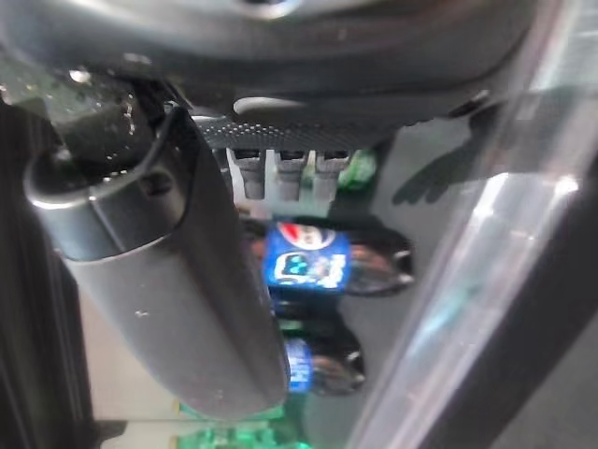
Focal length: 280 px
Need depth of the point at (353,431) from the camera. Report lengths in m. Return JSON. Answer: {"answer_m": 0.352}
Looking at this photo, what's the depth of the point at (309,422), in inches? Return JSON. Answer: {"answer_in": 14.4}
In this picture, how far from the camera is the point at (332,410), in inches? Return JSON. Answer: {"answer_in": 14.3}
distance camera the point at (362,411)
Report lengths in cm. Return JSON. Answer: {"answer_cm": 35.3}
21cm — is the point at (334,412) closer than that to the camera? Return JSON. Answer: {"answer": false}
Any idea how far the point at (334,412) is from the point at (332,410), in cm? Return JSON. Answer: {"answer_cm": 0.4}
